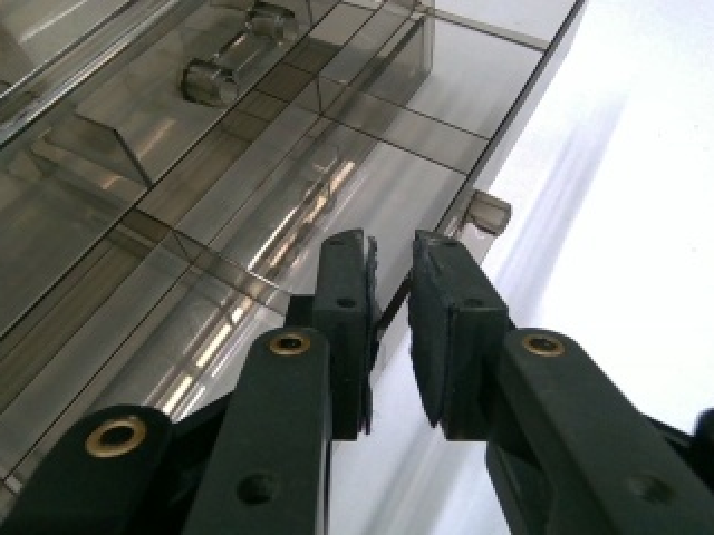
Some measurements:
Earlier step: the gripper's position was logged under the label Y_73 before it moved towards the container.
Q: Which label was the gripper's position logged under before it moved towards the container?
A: The gripper's position was logged under the label Y_73.
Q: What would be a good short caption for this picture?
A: Robot gripper over clear plastic organizer
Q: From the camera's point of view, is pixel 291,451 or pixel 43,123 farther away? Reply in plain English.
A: The more distant is pixel 43,123.
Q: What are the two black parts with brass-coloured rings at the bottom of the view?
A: They are the jaws of the gripper that the camera is mounted on.
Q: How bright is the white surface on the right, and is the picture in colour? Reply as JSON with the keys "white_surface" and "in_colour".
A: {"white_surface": "very bright", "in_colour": true}
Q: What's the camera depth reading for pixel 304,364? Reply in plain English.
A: Pixel 304,364 sits about 7.0 cm away.
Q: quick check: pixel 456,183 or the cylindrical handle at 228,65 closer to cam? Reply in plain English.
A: It looks like the cylindrical handle at 228,65 is nearer.
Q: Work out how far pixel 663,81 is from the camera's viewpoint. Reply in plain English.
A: I'd say 22.0 cm.
